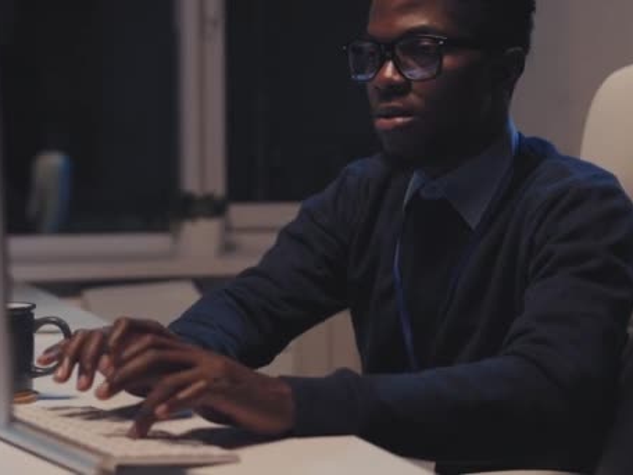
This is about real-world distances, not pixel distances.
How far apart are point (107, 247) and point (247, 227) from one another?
0.40 meters

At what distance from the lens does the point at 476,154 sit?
144 cm

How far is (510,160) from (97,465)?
2.67 ft

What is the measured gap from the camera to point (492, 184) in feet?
4.60

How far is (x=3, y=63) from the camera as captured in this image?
0.68 meters

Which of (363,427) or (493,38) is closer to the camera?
(363,427)

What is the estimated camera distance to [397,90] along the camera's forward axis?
54.3 inches

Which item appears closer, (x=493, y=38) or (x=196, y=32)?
(x=493, y=38)

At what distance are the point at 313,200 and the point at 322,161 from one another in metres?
1.61

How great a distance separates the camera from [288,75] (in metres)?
3.19

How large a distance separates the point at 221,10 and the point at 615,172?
174 cm

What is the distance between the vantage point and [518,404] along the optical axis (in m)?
1.09

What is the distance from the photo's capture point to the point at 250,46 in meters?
3.12

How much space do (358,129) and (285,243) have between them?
5.42ft

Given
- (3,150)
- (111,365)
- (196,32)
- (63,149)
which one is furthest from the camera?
(63,149)

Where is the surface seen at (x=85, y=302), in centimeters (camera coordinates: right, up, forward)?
(-59, -16, 278)

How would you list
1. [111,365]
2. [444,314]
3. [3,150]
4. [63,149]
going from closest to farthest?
[3,150] → [111,365] → [444,314] → [63,149]

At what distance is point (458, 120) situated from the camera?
1404mm

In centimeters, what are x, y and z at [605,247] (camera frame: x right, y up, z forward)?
(32, -1, 122)

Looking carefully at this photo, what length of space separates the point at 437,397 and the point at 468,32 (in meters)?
0.54

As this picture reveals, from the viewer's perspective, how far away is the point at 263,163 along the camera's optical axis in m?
3.18

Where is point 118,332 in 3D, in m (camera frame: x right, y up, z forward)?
(-0.18, -0.09, 1.02)
